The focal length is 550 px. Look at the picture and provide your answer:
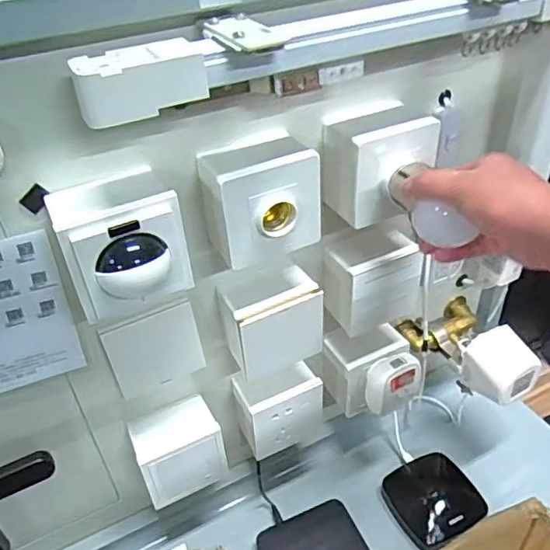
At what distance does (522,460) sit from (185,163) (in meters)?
0.623

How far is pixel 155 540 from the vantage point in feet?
2.234

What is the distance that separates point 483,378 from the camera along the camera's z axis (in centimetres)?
63.3

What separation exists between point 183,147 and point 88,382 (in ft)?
0.818

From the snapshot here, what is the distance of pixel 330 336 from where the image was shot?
647mm

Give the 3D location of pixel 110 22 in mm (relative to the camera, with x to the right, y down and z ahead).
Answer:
(-109, -167, 361)

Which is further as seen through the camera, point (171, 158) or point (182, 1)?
point (171, 158)

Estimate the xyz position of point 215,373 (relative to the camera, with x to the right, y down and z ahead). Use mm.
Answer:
(-66, 109, 607)

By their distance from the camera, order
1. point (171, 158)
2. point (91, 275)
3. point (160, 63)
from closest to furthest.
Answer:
point (160, 63), point (91, 275), point (171, 158)

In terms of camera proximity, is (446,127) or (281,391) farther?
(281,391)

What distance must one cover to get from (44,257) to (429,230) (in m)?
0.308

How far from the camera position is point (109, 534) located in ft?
2.182

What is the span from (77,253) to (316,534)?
458mm

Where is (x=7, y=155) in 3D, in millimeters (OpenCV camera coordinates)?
(-186, -83, 379)

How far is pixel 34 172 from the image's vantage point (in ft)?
1.301

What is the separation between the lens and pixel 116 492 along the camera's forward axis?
2.078 feet

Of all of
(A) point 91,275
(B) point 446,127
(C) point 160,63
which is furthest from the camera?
(B) point 446,127

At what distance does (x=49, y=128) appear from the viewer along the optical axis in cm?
38.8

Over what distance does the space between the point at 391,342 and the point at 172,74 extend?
1.395 feet

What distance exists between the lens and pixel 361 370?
0.633m

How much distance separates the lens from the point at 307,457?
29.25 inches

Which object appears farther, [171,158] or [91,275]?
[171,158]

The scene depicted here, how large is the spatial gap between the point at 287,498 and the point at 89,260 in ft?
1.481
